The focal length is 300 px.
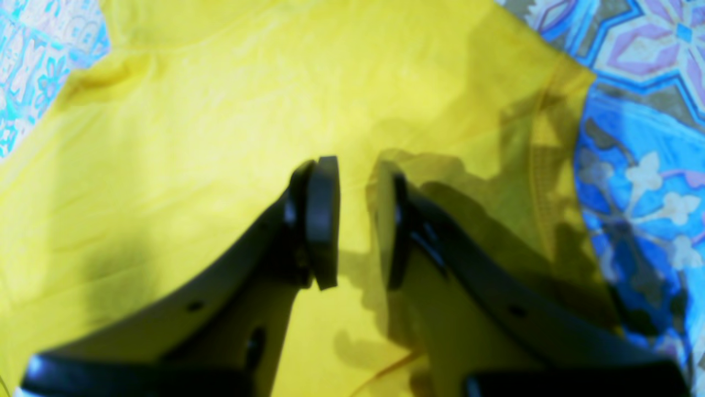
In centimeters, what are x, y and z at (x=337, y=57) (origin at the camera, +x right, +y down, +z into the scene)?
(-0.8, -8.4, 17.9)

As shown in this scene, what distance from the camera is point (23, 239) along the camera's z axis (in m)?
0.266

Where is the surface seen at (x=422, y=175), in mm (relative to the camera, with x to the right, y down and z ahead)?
(36, -12, 153)

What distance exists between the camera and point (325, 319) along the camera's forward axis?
0.528 ft

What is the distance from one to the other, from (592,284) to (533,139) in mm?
66

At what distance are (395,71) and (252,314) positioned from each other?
0.144 metres

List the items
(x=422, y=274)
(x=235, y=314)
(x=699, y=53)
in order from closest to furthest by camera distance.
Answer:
(x=235, y=314) < (x=422, y=274) < (x=699, y=53)

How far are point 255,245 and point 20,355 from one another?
1.067ft

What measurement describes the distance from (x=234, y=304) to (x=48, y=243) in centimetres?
30.2

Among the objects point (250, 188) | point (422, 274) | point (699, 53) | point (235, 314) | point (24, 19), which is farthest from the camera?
point (24, 19)

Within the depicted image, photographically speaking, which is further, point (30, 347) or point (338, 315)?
point (30, 347)

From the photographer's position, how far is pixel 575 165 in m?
0.132

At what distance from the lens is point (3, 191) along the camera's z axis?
0.294 m

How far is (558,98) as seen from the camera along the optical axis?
0.137 meters

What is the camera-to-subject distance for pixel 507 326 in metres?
0.053

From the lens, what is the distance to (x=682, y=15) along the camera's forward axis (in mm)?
125

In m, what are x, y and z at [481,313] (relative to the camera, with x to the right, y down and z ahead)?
(0.025, 0.022, 0.058)

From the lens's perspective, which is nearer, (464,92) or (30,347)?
(464,92)

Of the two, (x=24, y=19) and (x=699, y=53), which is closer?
(x=699, y=53)

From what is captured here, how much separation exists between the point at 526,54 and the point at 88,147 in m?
0.320

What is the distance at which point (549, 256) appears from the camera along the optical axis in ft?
0.428

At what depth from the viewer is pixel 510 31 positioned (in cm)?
14.8

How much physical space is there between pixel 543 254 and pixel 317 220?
10.6cm
